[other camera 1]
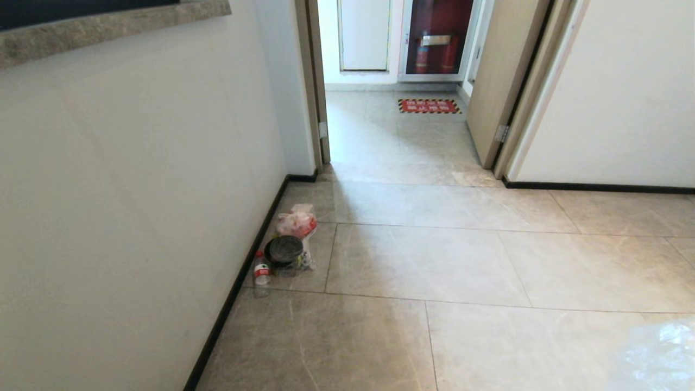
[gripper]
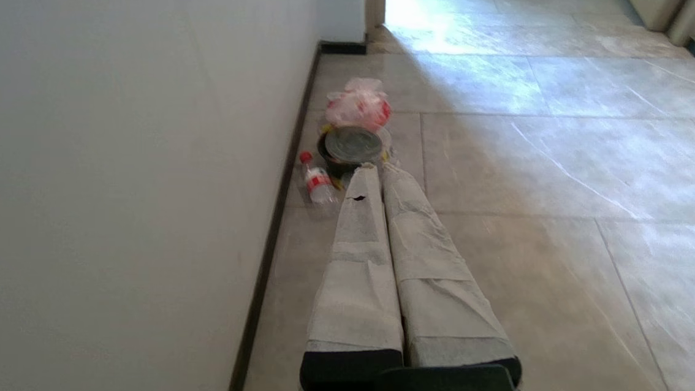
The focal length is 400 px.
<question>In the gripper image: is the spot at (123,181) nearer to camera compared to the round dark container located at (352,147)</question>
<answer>yep</answer>
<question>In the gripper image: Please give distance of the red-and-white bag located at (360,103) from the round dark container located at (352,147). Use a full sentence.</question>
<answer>The distance of the red-and-white bag located at (360,103) from the round dark container located at (352,147) is about 167 mm.</answer>
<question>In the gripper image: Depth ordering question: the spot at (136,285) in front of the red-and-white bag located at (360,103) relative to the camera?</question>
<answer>yep</answer>
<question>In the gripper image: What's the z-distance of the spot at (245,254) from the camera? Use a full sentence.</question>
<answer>Seen from the camera, the spot at (245,254) lies at a depth of 762 mm.</answer>
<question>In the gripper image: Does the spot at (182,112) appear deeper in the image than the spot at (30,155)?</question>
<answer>yep</answer>
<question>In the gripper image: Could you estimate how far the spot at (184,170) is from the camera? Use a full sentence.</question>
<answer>Looking through the camera, the spot at (184,170) is about 510 mm away.</answer>
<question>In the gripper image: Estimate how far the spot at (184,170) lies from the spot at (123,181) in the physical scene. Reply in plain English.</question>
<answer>Straight-line distance, the spot at (123,181) to the spot at (184,170): 123 mm.</answer>
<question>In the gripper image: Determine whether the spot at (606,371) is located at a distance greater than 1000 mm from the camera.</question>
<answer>nope</answer>
